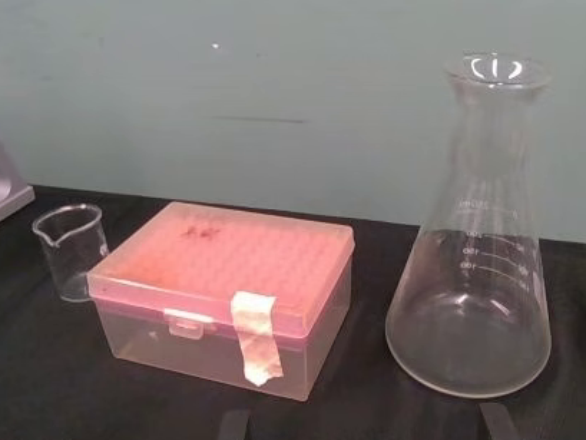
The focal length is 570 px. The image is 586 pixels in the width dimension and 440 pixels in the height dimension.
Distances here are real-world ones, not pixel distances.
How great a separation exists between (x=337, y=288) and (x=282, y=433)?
76 mm

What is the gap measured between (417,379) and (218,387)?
0.100 meters

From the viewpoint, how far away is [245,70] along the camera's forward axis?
2.223 feet

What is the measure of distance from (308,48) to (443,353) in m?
0.446

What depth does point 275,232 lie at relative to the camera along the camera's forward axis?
1.028ft

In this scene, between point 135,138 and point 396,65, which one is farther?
point 135,138

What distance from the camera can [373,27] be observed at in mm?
603

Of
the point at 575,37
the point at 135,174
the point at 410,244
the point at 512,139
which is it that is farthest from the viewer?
the point at 135,174

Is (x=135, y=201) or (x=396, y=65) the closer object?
(x=135, y=201)

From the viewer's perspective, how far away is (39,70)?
0.773 m

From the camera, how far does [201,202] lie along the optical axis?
0.773m

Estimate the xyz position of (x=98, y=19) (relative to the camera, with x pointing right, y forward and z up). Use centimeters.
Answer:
(-23.7, 70.6, 24.5)

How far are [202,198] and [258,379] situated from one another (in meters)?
0.548

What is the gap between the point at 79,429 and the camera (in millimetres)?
268

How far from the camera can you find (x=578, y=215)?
629mm

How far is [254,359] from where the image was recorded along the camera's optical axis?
26.6cm

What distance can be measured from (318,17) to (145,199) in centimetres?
29.4

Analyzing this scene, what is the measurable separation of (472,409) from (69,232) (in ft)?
0.843

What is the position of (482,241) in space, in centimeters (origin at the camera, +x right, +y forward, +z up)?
(8.7, 25.5, -1.0)

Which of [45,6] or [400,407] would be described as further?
[45,6]

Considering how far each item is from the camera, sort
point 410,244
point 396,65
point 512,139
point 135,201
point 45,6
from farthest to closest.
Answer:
1. point 45,6
2. point 396,65
3. point 135,201
4. point 410,244
5. point 512,139

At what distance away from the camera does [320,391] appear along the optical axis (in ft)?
0.910

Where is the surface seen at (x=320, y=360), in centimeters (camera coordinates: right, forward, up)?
(1.4, 28.4, -7.1)
